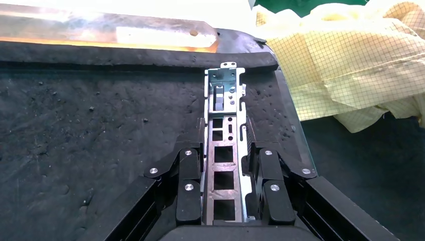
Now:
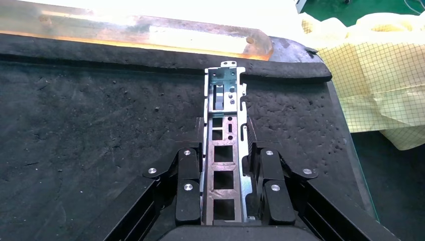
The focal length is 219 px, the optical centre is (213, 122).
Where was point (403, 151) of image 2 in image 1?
[355, 134]
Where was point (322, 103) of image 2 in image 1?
[270, 92]
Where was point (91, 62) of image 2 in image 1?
[10, 62]
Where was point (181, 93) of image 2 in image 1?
[119, 90]
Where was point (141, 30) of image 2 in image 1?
[71, 27]
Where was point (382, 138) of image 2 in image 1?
[336, 122]
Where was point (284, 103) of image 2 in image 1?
hidden
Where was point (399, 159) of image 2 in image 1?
[353, 142]
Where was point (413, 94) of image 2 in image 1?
[357, 78]
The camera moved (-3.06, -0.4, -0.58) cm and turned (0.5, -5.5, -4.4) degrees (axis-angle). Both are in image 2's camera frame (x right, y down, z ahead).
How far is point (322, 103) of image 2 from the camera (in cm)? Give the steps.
In image 1: (270, 92)
Lens distortion: small
With the camera's turn undone = (270, 92) rotated by (-0.5, 5.5, 4.4) degrees = (295, 98)
Parallax in x = 295 - 322 = -27 px
Pixels from centre = 295 - 213 = 82 px
Depth = (focal length × move right - pixels from centre × move ahead) / parallax = (219 × (-3.06) - 82 × (-0.58)) / (-27) = (-670.14 - (-47.56)) / (-27) = -622.58 / (-27) = 23.1 cm
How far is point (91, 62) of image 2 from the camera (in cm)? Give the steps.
In image 1: (10, 62)
Lens distortion: small
With the camera's turn undone = (10, 62) rotated by (-0.5, 5.5, 4.4) degrees = (51, 55)
Parallax in x = 51 - 91 = -40 px
Pixels from centre = 51 - 213 = -162 px
Depth = (focal length × move right - pixels from centre × move ahead) / parallax = (219 × (-3.06) - (-162) × (-0.58)) / (-40) = (-670.14 - 93.96) / (-40) = -764.1 / (-40) = 19.1 cm
